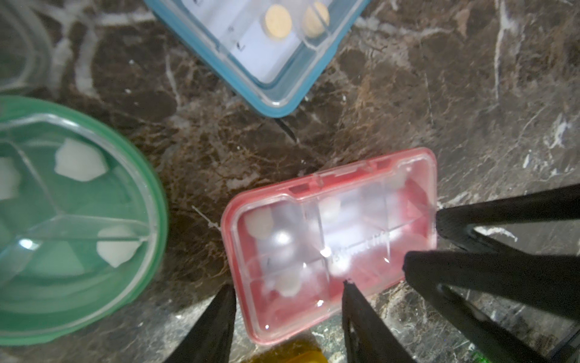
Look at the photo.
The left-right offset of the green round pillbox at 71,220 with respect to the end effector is 82 mm left.
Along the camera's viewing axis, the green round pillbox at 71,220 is 77 mm out.
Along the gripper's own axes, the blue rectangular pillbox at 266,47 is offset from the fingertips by 9 mm left, 97 mm up and 42 mm forward.
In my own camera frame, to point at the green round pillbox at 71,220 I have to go up.
